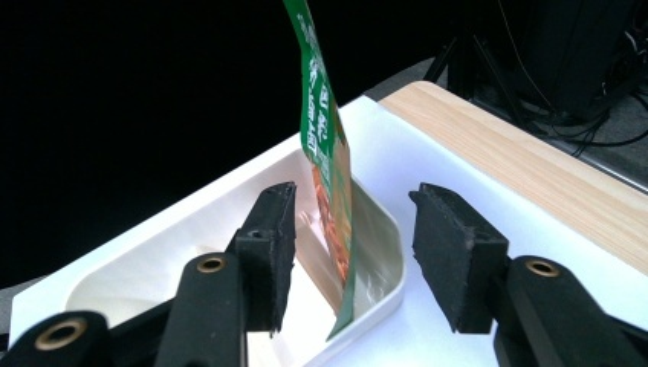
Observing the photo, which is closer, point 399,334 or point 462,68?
point 399,334

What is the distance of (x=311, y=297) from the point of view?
0.985ft

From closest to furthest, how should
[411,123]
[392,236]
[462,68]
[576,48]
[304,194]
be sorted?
[392,236] → [304,194] → [411,123] → [576,48] → [462,68]

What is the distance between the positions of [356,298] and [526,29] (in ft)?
3.923

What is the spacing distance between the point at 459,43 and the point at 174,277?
4.061 feet

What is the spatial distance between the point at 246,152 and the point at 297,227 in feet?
2.968

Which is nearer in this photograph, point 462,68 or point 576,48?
point 576,48

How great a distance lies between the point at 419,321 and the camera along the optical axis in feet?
0.874

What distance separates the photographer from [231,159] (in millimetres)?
1184

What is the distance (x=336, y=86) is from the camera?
123.1 centimetres

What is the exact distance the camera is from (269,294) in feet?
0.239

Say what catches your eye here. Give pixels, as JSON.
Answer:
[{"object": "packet", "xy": [324, 161]}]

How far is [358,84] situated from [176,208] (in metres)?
1.000

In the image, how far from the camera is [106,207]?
1.070m

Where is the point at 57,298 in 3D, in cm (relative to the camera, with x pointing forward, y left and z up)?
(37.1, 29.9, -12.9)

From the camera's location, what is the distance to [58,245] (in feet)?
3.532

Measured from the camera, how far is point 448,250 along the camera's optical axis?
8.0 cm

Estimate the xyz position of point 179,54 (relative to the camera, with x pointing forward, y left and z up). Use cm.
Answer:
(89.3, 38.7, 35.2)
